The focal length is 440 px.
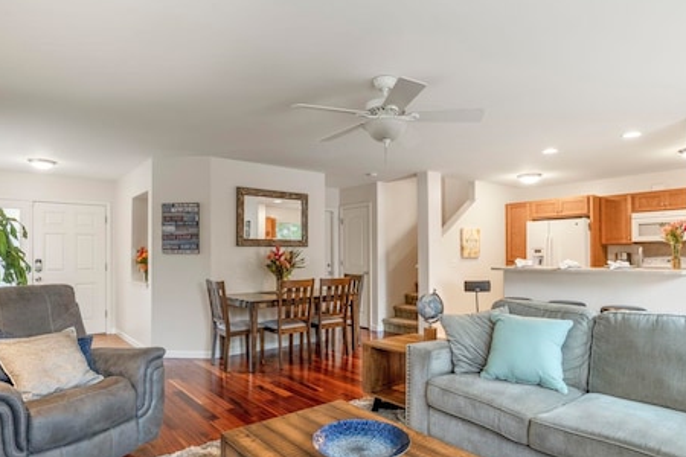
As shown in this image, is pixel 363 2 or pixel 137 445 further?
pixel 137 445

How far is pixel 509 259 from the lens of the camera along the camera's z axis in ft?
22.7

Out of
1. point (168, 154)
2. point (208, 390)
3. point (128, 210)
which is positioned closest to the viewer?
point (208, 390)

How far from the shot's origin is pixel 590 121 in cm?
368

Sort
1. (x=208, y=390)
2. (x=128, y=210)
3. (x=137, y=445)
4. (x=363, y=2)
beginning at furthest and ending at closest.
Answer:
(x=128, y=210) > (x=208, y=390) > (x=137, y=445) > (x=363, y=2)

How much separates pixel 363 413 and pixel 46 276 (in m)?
5.79

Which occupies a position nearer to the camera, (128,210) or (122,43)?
(122,43)

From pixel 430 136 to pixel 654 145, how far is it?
2413 millimetres

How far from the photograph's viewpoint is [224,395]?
3.57m

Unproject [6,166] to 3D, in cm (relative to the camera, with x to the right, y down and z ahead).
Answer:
(-417, -75, 565)

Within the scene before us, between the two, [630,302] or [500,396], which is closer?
[500,396]

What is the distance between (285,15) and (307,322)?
3236 millimetres

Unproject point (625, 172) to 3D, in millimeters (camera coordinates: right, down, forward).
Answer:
(3951, -762, 5993)

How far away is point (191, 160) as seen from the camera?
5.07 meters

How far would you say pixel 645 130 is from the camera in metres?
3.93

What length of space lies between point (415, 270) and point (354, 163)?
2498 millimetres

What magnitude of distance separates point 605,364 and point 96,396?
8.83 ft

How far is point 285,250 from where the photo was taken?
553 centimetres

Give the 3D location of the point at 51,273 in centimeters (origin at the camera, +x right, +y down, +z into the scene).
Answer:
(-402, 64, 615)

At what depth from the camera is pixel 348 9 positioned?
2.08 metres

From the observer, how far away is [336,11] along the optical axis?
210 centimetres

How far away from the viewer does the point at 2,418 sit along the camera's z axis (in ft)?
6.27

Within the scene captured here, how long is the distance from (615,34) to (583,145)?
246 cm
